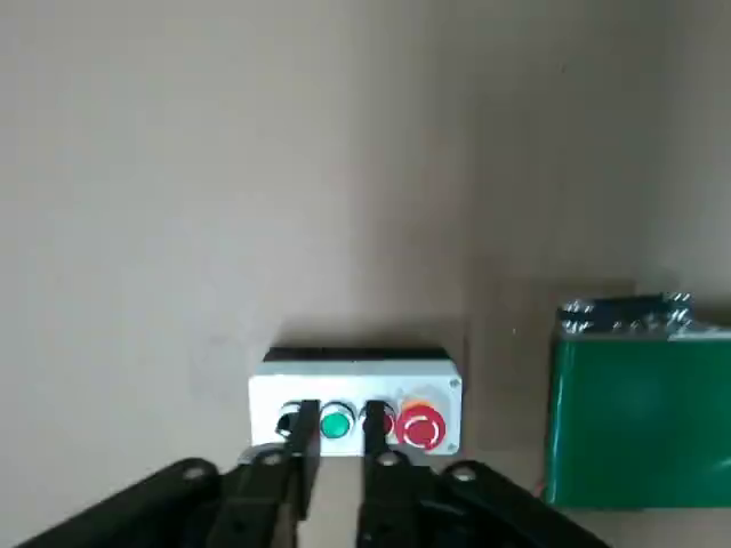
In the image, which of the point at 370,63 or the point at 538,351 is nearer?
the point at 370,63

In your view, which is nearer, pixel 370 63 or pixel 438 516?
pixel 438 516

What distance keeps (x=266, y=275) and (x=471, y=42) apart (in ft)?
0.864

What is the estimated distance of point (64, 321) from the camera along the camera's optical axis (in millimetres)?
411

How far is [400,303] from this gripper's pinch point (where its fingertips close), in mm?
256

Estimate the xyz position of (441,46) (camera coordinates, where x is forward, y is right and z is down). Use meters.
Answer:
(0.362, 0.061, -0.193)

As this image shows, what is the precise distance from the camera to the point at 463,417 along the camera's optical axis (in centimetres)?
43.1

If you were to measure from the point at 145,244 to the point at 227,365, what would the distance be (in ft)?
0.438

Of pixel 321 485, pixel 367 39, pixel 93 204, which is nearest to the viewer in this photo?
pixel 367 39

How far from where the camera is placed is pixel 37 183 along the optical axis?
15.14 inches

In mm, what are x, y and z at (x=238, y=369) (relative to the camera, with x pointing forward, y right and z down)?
(421, -123, 85)

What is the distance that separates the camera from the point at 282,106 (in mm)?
372

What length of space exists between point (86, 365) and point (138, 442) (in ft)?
0.298

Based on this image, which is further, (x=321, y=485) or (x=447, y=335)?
(x=321, y=485)

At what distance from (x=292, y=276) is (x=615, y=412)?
0.974 feet

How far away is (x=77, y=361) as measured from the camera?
1.374 ft

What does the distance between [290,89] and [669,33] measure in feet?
1.035

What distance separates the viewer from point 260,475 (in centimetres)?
10.3

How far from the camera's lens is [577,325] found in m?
0.352

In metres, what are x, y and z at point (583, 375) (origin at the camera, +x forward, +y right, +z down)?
(0.357, 0.175, 0.077)

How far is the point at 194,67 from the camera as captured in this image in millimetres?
365

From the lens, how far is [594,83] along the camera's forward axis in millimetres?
369

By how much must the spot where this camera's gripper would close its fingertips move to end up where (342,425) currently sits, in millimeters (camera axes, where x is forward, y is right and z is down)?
(192, -12, 63)

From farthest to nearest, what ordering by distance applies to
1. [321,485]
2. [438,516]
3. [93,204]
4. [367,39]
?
[321,485]
[93,204]
[367,39]
[438,516]

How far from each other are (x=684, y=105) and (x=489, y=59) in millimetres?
172

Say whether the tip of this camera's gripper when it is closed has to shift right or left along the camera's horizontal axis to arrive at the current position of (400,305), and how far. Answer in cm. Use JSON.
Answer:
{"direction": "right", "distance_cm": 3.8}

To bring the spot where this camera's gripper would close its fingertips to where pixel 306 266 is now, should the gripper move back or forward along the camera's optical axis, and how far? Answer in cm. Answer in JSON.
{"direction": "forward", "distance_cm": 24.4}
